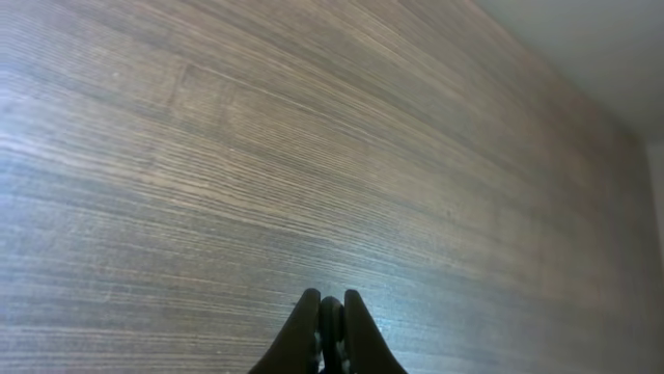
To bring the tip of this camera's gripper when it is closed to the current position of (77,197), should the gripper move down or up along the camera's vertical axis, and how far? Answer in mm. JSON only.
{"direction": "up", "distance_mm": 28}

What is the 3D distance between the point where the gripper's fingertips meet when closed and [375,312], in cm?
21.7

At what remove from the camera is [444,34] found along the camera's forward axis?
424 millimetres

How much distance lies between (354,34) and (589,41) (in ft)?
1.42

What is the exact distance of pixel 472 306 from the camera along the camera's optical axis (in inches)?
14.32

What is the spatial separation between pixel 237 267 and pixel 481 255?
0.28 metres

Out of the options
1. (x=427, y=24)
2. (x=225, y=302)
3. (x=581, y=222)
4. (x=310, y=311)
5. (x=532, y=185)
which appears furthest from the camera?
(x=581, y=222)

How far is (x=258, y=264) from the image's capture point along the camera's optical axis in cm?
24.8

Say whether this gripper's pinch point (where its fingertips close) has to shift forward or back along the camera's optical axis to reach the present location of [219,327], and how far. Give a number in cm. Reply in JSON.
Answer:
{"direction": "forward", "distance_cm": 13.1}

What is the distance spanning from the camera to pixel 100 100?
212 mm

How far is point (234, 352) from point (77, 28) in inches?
9.27

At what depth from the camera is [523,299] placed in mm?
416

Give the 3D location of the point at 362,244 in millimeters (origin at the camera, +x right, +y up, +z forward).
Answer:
(27, -50, 300)

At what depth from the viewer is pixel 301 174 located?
0.28 m

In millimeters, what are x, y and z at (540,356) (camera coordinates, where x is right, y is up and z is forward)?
(258, -209, 414)

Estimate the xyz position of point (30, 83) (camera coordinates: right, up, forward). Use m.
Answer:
(-0.177, 0.061, 0.195)

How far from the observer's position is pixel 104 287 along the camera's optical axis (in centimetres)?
19.7

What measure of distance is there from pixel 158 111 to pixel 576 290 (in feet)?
1.91

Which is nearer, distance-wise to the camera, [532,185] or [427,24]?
[427,24]

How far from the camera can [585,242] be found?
1.741 ft

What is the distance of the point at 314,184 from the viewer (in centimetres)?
28.6

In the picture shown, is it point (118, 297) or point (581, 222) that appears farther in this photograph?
point (581, 222)

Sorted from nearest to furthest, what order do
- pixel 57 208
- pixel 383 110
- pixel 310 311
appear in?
pixel 310 311 → pixel 57 208 → pixel 383 110

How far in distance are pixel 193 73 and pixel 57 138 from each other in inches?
3.78

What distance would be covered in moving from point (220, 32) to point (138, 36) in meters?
0.06

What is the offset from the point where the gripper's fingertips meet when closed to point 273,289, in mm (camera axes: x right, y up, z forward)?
(-43, -42, 155)

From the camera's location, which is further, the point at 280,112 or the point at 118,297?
the point at 280,112
